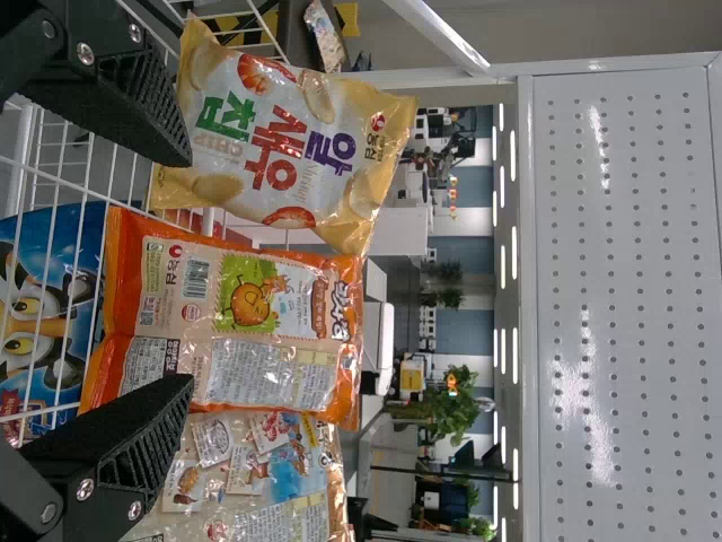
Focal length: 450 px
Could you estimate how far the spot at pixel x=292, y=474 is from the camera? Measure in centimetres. 40.4 cm
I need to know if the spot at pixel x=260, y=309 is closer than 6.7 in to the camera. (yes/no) no
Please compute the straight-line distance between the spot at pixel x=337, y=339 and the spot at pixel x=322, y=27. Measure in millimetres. 1304 mm
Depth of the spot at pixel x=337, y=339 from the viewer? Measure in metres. 0.412 m
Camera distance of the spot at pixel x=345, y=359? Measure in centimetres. 41.7 cm
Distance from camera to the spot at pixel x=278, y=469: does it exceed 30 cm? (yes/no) yes
